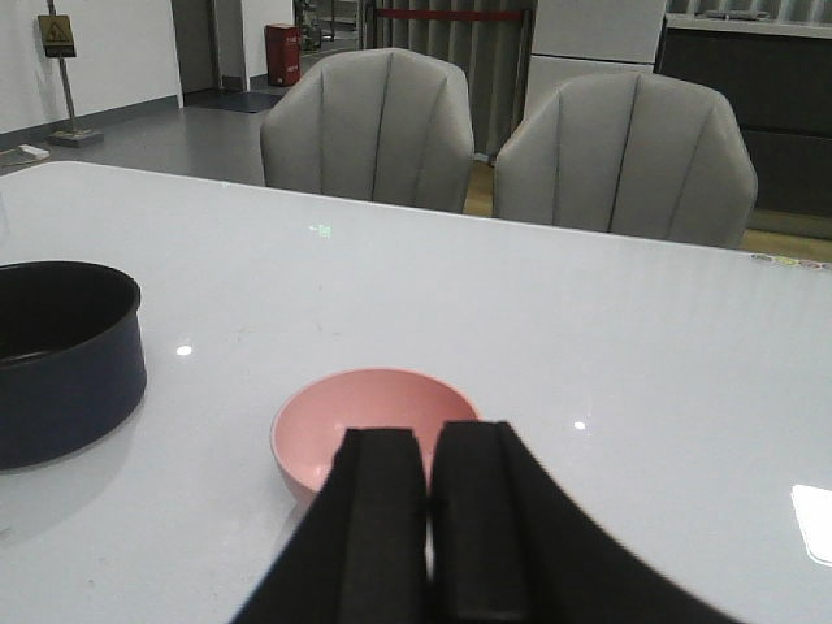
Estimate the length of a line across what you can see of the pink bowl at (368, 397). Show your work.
True size ≈ 13.2 cm
Edges: (274, 449), (470, 403)
Size in pixels = √((470 − 274)² + (449 − 403)²) = 201 px
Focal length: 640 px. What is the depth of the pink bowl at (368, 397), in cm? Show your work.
Distance = focal length × true size ÷ size in pixels = 640 × 13.2 ÷ 201 = 42.0 cm
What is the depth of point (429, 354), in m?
0.59
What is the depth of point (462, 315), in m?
0.67
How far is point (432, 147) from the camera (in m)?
1.35
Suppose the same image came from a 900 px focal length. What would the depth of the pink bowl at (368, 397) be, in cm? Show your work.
Distance = focal length × true size ÷ size in pixels = 900 × 13.2 ÷ 201 = 59.1 cm
